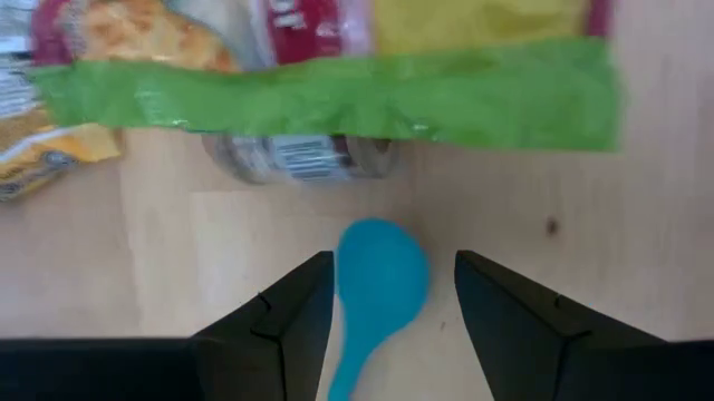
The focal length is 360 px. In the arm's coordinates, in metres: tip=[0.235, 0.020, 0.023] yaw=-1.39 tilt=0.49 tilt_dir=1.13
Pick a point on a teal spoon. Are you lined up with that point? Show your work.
Teal spoon: pixel (379, 283)
Spot straight below the gripper: (416, 248)
Gap right in the picture: about -0.014 m
Gap up in the picture: about -0.015 m
Picture right, in the arm's axes = (cos(yaw), sin(yaw)) = (cos(-1.39), sin(-1.39)) = (0.180, -0.984)
Picture up, in the arm's axes = (-sin(yaw), cos(yaw)) = (0.984, 0.180)
Move = gap right * picture right + gap up * picture up = -0.014 * (0.180, -0.984) + (-0.015) * (0.984, 0.180) = (-0.017, 0.011) m
New position = tip + move = (0.235, 0.020) + (-0.017, 0.011) = (0.218, 0.031) m
Distance to move = sqrt((-0.017)^2 + 0.011^2) = 0.02025 m
Lined up (within 0.02 m)? 0.02025 >= 0.02, so no
